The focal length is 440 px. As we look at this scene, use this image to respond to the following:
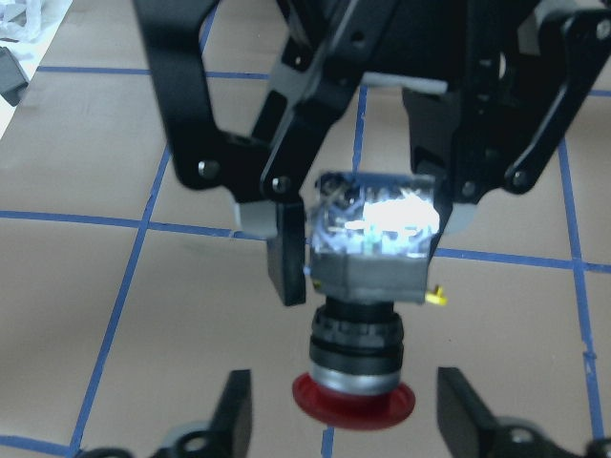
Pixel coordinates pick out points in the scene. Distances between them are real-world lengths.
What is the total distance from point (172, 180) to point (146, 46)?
1.477 ft

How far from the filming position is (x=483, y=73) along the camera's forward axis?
0.437ft

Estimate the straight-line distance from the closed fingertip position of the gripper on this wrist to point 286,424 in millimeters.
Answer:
287

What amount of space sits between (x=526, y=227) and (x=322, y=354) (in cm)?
40.9

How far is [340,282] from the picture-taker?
146 millimetres

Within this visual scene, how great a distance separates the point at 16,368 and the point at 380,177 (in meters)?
0.481

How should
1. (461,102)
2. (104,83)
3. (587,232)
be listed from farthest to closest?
(104,83)
(587,232)
(461,102)

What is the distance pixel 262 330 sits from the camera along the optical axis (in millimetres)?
457

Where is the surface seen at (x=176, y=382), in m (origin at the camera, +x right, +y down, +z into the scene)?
(-0.131, 0.151, 0.441)

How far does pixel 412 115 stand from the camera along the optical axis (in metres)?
0.173

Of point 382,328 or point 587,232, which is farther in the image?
point 587,232

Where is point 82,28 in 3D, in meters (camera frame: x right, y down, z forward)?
(-0.346, -0.311, 0.676)

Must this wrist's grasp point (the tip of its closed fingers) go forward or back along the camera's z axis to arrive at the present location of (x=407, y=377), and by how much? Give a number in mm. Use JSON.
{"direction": "forward", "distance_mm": 267}

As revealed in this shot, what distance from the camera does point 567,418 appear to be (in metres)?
0.402

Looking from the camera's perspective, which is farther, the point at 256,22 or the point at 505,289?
the point at 256,22

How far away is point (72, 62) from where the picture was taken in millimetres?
646

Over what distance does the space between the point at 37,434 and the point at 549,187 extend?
0.598m

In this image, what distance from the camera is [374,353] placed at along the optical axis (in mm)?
148

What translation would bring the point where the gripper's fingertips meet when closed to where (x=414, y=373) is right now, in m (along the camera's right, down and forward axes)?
(0.091, 0.081, 0.268)

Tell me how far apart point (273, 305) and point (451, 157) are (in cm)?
34.6

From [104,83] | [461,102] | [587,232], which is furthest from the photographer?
[104,83]

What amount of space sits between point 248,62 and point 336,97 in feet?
1.769

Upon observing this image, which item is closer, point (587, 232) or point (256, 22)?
point (587, 232)

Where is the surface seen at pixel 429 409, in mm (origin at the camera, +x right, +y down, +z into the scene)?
(113, 168, 414)

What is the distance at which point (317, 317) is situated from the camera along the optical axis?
15.7 centimetres

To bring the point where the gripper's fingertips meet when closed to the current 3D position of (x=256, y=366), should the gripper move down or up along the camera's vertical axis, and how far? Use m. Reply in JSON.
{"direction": "down", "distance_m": 0.079}

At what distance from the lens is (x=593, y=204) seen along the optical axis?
0.492m
